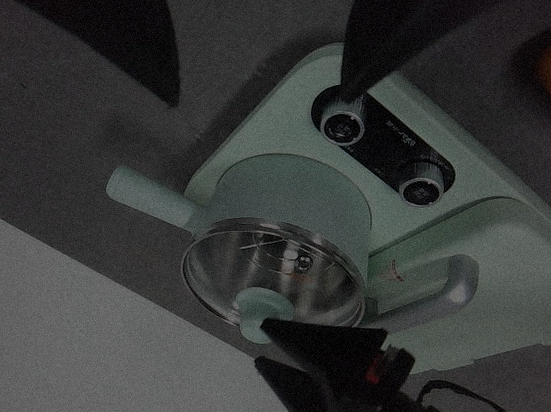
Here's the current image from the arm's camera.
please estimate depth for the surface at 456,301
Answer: 14.4 in.
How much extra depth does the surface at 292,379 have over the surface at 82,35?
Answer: 11.3 in.
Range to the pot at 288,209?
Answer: 13.4 in.
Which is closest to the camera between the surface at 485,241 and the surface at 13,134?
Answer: The surface at 485,241.
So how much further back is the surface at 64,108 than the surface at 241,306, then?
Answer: 3.8 in.
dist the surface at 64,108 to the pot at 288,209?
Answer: 11.7 in.
